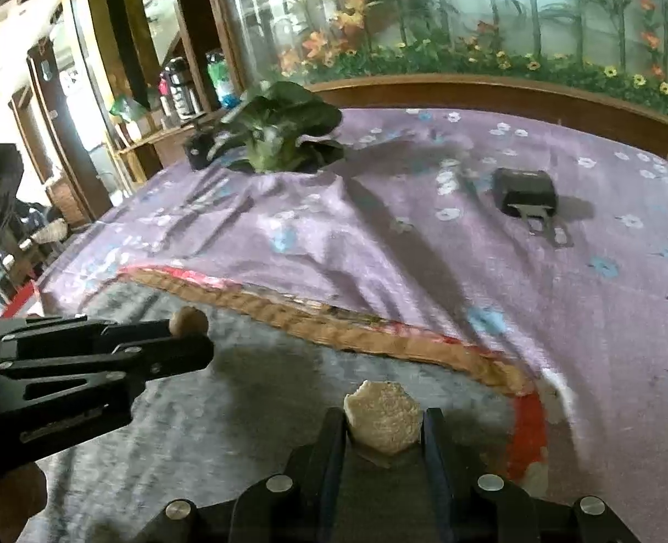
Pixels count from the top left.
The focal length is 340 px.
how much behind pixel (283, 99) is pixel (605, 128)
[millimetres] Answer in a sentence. That's about 449mm.
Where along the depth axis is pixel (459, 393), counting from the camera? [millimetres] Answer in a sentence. The camera is 126mm from pixel (459, 393).
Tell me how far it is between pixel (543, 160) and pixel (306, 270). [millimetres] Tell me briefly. Somewhere around 295mm.
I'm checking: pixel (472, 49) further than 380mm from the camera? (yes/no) Yes.
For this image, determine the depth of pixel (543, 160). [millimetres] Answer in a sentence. It's about 317mm away.
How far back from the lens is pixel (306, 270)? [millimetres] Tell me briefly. Looks like 224mm.
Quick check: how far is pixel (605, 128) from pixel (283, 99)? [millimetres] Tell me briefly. About 1084mm.
